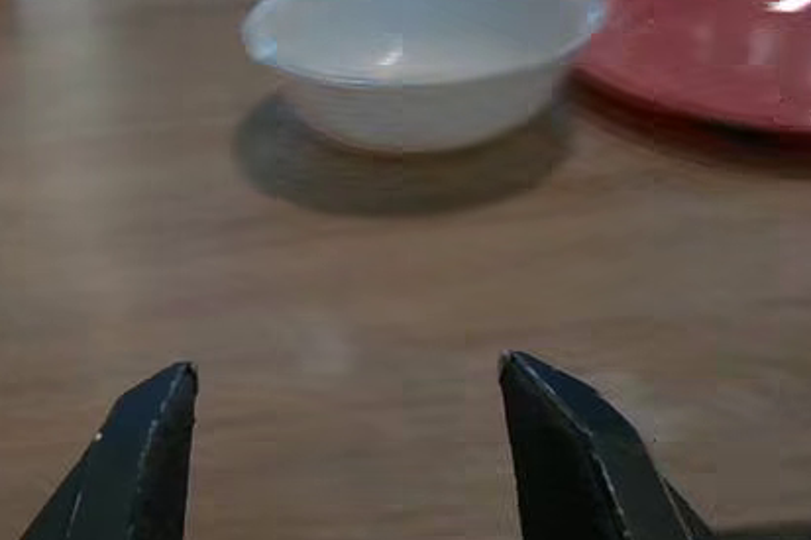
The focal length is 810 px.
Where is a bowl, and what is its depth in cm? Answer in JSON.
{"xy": [440, 54], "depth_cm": 39.5}
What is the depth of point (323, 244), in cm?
29.8
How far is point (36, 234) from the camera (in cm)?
32.4
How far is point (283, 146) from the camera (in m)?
0.36
